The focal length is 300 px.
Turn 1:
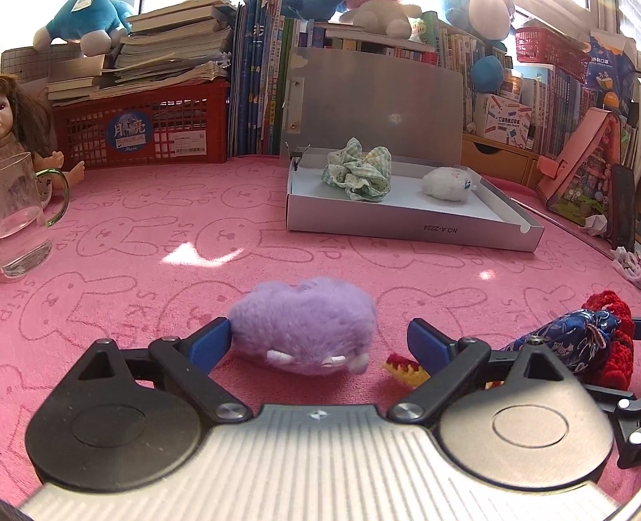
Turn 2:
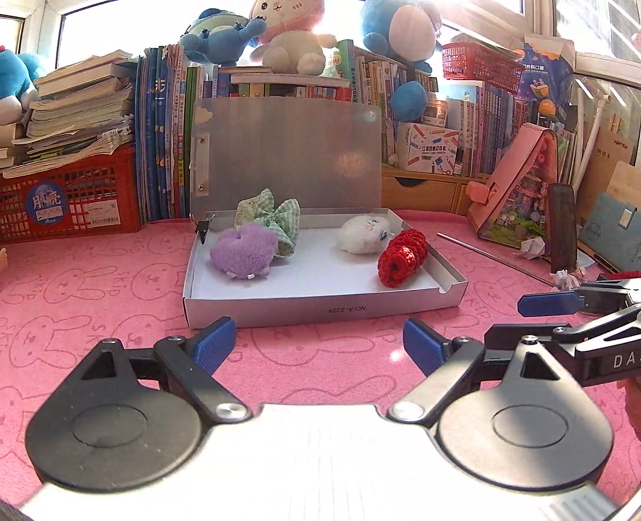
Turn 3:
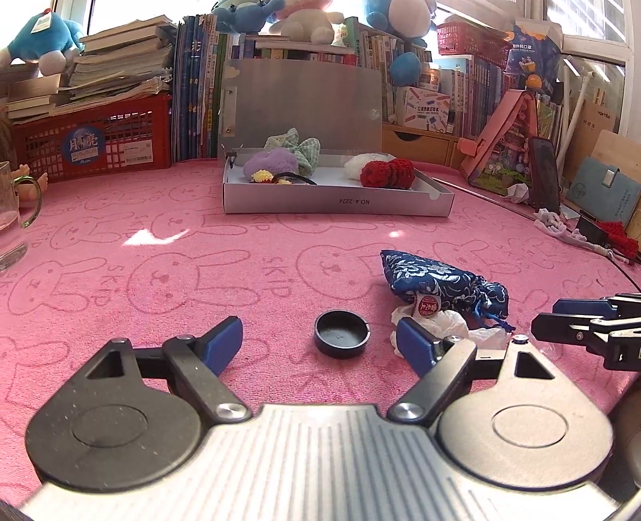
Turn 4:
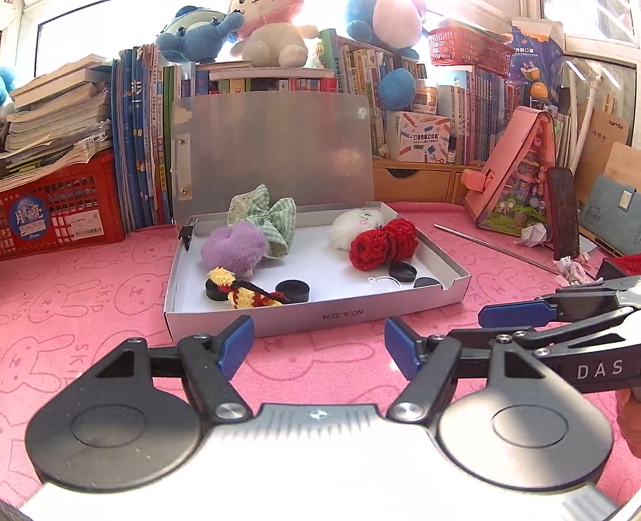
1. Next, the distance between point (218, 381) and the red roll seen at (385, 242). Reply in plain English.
The estimated distance from the red roll seen at (385, 242) to point (218, 381) is 28 centimeters.
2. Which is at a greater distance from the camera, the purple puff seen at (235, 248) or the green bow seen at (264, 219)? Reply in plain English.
In terms of distance to the camera, between the purple puff seen at (235, 248) and the green bow seen at (264, 219) the larger belongs to the green bow.
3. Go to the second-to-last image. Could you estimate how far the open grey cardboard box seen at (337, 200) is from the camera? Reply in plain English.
Seen from the camera, the open grey cardboard box seen at (337, 200) lies at a depth of 34 centimeters.
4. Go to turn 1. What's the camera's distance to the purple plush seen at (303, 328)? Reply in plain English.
From where the picture was taken, the purple plush seen at (303, 328) is about 13 centimeters away.
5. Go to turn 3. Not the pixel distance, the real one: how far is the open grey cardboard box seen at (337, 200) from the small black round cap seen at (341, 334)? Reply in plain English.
The estimated distance from the small black round cap seen at (341, 334) to the open grey cardboard box seen at (337, 200) is 20 centimeters.
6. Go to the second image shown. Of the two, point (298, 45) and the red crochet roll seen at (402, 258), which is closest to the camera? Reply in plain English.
Of point (298, 45) and the red crochet roll seen at (402, 258), nearest the camera position is the red crochet roll seen at (402, 258).
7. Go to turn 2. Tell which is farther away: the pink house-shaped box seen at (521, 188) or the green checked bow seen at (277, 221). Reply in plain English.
For the pink house-shaped box seen at (521, 188) versus the green checked bow seen at (277, 221), the deeper object is the pink house-shaped box.
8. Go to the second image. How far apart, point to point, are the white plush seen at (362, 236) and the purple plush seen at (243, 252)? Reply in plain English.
The distance from the white plush seen at (362, 236) to the purple plush seen at (243, 252) is 16 centimeters.
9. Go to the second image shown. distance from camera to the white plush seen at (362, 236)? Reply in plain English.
The distance between the lens and the white plush seen at (362, 236) is 39 centimeters.
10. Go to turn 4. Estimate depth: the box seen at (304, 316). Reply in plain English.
The camera sees the box seen at (304, 316) at a depth of 24 centimeters.
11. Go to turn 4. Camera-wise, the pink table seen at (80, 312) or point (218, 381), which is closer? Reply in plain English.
Between the pink table seen at (80, 312) and point (218, 381), the one closer to the camera is point (218, 381).
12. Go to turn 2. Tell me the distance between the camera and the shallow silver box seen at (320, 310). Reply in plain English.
The z-distance from the camera to the shallow silver box seen at (320, 310) is 27 centimeters.
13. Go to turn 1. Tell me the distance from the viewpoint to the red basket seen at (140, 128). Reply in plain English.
The red basket seen at (140, 128) sits 42 centimeters from the camera.
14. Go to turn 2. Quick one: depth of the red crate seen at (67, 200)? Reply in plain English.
The estimated depth of the red crate seen at (67, 200) from the camera is 36 centimeters.
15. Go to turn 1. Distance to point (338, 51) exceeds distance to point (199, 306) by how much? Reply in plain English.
The front-to-back separation from point (199, 306) back to point (338, 51) is 24 centimeters.
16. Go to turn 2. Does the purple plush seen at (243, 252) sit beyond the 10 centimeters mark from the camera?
yes
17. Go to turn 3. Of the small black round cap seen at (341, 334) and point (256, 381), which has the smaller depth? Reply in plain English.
Comparing the small black round cap seen at (341, 334) and point (256, 381), the smaller distance from the camera belongs to point (256, 381).
